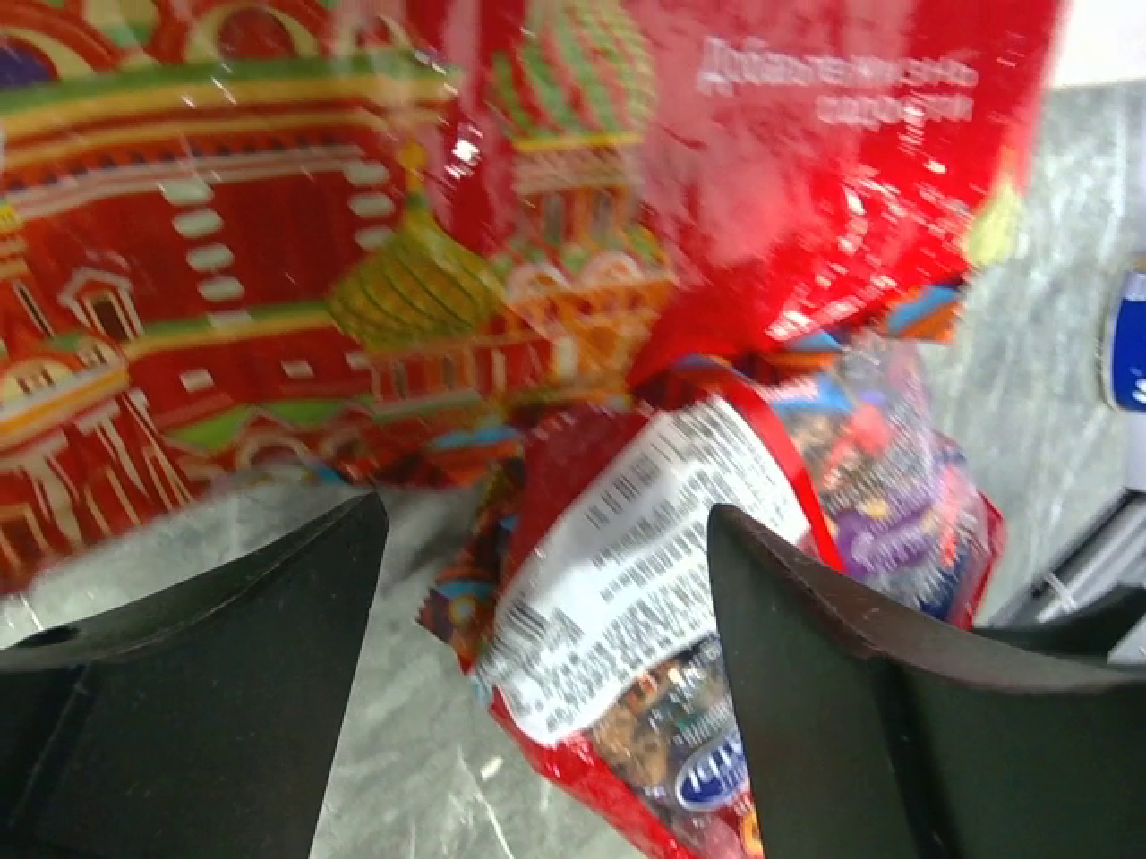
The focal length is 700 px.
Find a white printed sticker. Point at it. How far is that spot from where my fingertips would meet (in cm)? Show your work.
Where the fingertips would meet: at (542, 517), depth ≈ 14.9 cm
White printed sticker: at (611, 595), depth ≈ 18.0 cm
Ahead = object depth − fingertip depth = 18.0 − 14.9 = 3.1 cm
Right of the fingertips ≈ 1.6 cm
Down from the fingertips ≈ 2.4 cm
Distance = √(ahead² + right² + down²) = √(3.1² + 1.6² + 2.4²) = 4.2 cm
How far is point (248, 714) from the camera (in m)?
0.089
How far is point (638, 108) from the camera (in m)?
0.097
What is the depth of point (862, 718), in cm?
7.0
